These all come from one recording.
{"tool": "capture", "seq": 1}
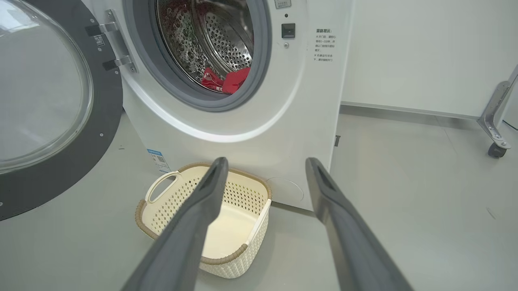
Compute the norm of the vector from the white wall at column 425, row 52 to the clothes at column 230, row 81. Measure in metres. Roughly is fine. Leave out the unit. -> 0.75
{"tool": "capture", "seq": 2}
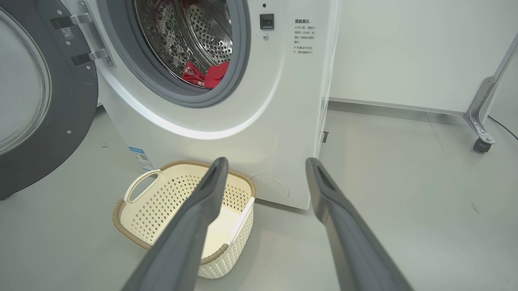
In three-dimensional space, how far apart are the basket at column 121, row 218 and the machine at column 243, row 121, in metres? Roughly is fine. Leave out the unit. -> 0.33
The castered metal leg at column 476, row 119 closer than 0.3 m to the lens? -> Nope
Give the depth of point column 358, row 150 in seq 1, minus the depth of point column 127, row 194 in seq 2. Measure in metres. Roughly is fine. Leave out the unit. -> 0.33
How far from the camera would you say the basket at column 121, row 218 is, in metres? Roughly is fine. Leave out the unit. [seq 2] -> 0.41
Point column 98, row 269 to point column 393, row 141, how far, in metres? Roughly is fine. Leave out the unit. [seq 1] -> 1.08
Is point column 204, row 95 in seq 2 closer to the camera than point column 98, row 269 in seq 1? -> Yep
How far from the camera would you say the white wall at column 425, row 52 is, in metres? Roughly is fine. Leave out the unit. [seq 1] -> 0.70
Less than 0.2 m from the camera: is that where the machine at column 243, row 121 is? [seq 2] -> Nope
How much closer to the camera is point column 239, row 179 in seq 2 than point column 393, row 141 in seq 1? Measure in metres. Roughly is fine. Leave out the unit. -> 0.31
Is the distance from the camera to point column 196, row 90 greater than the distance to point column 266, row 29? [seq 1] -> Yep
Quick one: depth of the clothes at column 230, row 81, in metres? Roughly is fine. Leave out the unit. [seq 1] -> 0.47
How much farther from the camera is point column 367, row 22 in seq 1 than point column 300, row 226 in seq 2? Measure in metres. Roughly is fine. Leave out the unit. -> 0.19
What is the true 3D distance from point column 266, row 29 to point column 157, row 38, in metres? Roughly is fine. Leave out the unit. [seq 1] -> 0.30
